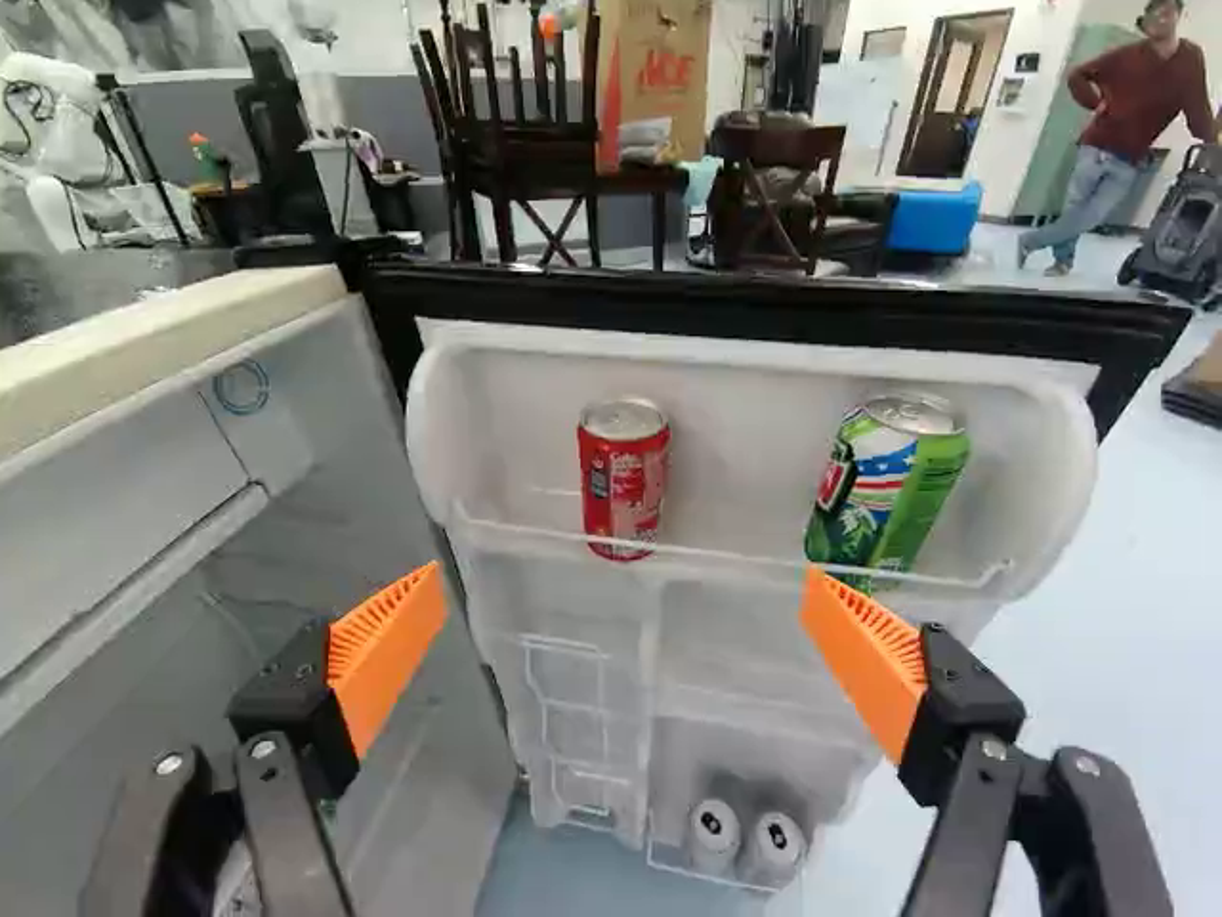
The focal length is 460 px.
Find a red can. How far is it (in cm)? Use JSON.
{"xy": [621, 434], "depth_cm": 26.3}
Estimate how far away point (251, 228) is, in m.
2.06
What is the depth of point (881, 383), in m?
0.27
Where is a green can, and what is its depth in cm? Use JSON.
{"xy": [902, 449], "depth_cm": 23.3}
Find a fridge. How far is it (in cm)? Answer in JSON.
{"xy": [281, 438], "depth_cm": 35.6}
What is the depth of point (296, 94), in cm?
170.4
